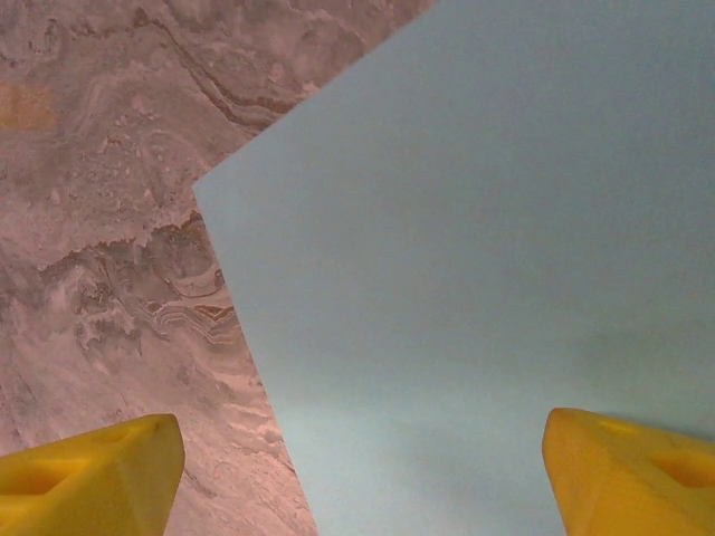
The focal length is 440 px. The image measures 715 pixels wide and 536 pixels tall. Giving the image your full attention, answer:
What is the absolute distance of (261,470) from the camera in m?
0.201

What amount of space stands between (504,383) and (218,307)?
12.5 cm

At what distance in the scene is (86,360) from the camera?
0.309 m

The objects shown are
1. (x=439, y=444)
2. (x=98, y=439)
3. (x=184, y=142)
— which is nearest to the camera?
(x=98, y=439)

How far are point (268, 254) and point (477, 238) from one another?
0.266 feet

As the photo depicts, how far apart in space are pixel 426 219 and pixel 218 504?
20.8 centimetres

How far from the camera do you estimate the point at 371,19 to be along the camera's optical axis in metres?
0.115

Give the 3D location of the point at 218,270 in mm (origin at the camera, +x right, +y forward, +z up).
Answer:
(-59, 184, -1)

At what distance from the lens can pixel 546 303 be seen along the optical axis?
105 mm

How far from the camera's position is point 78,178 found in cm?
24.6

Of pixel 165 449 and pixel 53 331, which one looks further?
pixel 53 331

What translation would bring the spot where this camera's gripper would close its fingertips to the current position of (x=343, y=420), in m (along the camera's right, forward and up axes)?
(-0.007, 0.065, -0.020)

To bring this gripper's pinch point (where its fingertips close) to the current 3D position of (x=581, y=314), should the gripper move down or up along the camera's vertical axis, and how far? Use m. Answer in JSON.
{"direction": "up", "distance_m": 0.025}

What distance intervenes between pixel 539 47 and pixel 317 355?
0.381 feet

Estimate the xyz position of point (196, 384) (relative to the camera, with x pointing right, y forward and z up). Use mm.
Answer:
(-82, 220, -59)

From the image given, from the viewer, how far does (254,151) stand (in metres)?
0.154

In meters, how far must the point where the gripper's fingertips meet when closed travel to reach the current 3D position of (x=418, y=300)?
0.046

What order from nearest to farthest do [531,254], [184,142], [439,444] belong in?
[531,254]
[439,444]
[184,142]

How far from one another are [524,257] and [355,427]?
8.8 centimetres

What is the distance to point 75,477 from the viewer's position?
0.218ft

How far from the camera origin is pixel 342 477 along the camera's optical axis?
167 millimetres

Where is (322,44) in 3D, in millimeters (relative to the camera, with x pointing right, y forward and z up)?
(-11, 126, 65)

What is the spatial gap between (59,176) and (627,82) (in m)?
0.294

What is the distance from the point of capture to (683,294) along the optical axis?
0.088 metres

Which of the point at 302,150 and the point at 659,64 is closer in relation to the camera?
the point at 659,64

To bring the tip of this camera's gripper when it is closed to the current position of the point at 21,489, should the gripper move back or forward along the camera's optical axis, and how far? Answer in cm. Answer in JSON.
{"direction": "back", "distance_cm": 2.3}
